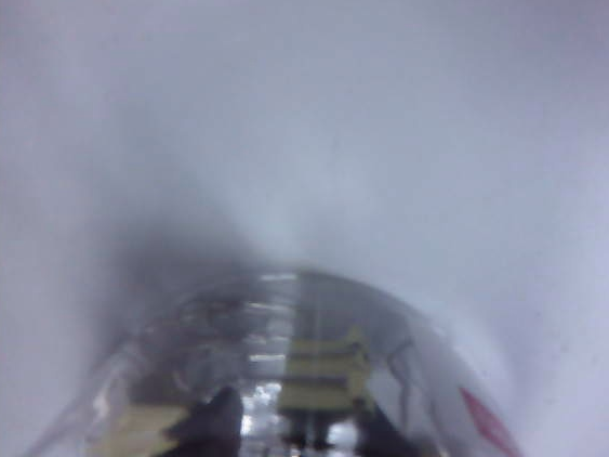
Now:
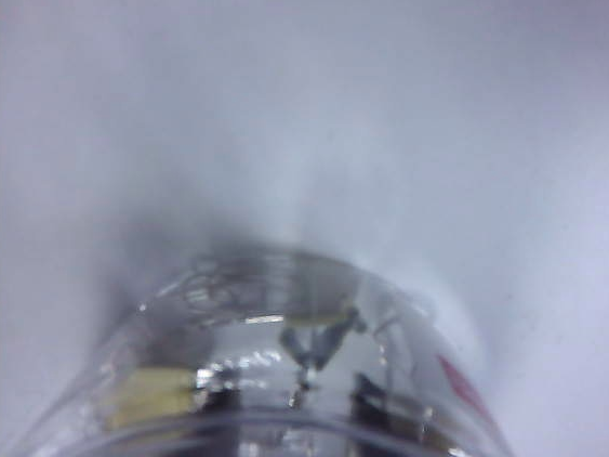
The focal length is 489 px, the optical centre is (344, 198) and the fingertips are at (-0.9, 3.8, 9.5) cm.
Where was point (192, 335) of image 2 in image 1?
[189, 366]
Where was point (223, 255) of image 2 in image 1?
[218, 276]
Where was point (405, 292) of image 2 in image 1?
[420, 312]
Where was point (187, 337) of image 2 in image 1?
[184, 368]
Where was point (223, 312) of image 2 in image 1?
[221, 340]
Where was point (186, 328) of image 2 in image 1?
[183, 358]
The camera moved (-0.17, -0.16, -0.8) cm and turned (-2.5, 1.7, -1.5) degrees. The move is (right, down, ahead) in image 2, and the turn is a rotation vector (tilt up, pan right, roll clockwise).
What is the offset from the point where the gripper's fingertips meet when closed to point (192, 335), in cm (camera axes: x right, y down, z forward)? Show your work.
In image 1: (189, 366)
Lens distortion: small
Corrected for the turn = (189, 366) rotated by (2.5, -1.7, 1.5) degrees = (171, 340)
Disparity in x = 171 - 192 = -21 px
Pixels from centre = 171 - 344 = -173 px
Depth = (focal length · move right - pixels from centre · move ahead) / disparity = (489 · (-0.17) - (-173) · (-0.8)) / (-21) = (-83.13 - 138.4) / (-21) = -221.53 / (-21) = 10.5 cm
Right of the camera = (x - centre x) · depth / focal length = (192 - 344) · 10.5 / 489 = -3.3 cm
Down from the camera = (y - centre y) · depth / focal length = (335 - 198) · 10.5 / 489 = 2.9 cm
From the fingertips = (right, down, depth) - fingertips = (-3.3, 2.9, 10.5) - (-0.9, 3.8, 9.5) = (-2.4, -0.9, 1.0) cm
Between the fingers? maybe
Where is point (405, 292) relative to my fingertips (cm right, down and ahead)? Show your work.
In image 1: (420, 312)
Lens distortion: small
Corrected for the turn = (420, 312) rotated by (2.5, -1.7, 1.5) degrees = (402, 291)
Disparity in x = 402 - 405 = -3 px, too small to triangulate
Estimated depth ≈ 11.8 cm
Right of the camera = (x - centre x) · depth / focal length = (405 - 344) · 11.8 / 489 = 1.5 cm
Down from the camera = (y - centre y) · depth / focal length = (292 - 198) · 11.8 / 489 = 2.3 cm
From the fingertips = (right, down, depth) - fingertips = (1.5, 2.3, 11.8) - (-0.9, 3.8, 9.5) = (2.4, -1.5, 2.3) cm
Between the fingers? no
